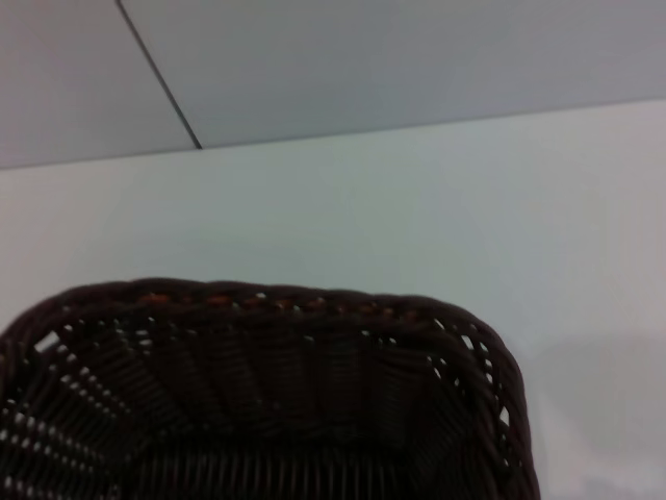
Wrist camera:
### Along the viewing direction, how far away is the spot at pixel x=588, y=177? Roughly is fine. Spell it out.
Thirty-eight centimetres

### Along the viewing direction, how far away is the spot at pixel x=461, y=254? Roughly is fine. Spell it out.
Thirty-six centimetres

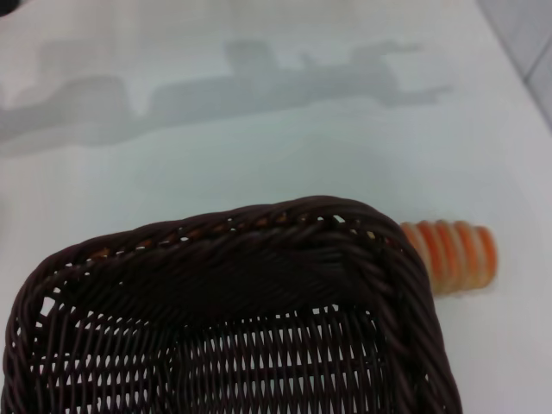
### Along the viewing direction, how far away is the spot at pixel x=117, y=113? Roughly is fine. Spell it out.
Fifty-one centimetres

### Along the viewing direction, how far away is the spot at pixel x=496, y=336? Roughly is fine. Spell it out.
Forty centimetres

